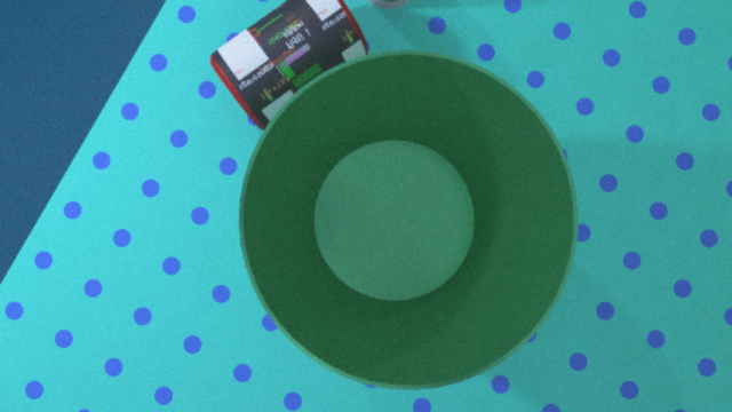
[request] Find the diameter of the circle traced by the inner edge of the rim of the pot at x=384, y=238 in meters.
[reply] 0.19
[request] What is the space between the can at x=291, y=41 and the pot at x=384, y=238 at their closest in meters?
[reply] 0.04
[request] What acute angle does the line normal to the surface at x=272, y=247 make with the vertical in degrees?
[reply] 80
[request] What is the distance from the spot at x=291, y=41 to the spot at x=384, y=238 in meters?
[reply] 0.18
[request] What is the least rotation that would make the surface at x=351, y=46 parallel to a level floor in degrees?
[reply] 53
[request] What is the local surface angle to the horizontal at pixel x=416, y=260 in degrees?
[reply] 0
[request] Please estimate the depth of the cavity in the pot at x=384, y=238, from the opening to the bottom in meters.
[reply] 0.14
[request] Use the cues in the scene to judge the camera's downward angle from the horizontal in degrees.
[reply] 88
